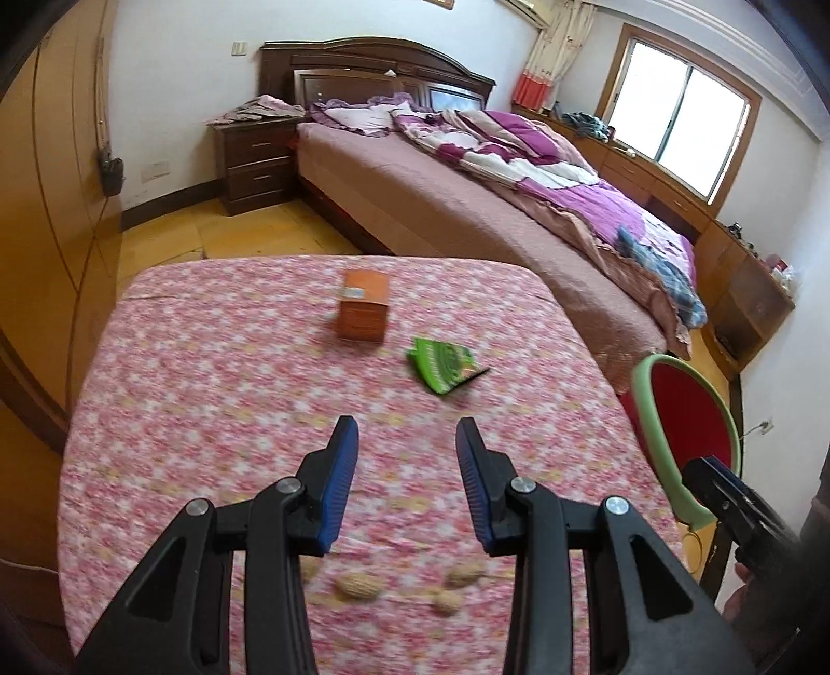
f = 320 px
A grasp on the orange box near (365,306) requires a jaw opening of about 4.2 centimetres.
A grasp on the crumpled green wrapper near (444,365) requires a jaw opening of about 5.8 centimetres.
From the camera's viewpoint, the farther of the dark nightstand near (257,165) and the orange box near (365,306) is the dark nightstand.
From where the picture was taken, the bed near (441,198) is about 92.1 centimetres away.
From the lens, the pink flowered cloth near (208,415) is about 21.2 centimetres away.
